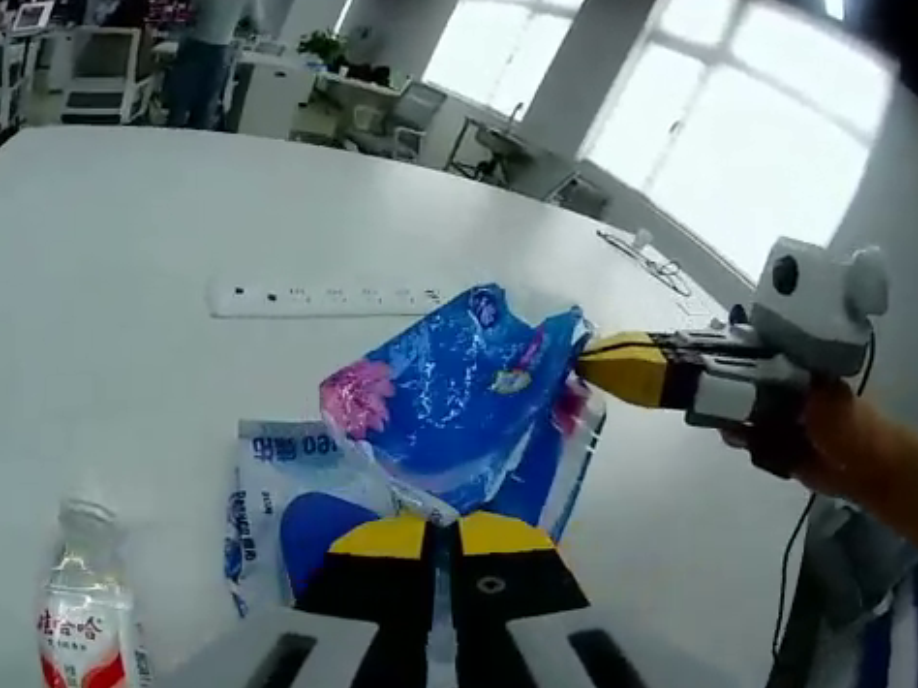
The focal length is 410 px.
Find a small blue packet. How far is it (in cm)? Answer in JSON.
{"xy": [442, 407], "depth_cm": 14.2}
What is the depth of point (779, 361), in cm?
16.4
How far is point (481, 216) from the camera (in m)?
0.859
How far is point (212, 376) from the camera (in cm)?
27.0
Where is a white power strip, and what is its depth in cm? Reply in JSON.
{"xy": [231, 301], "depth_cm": 34.1}
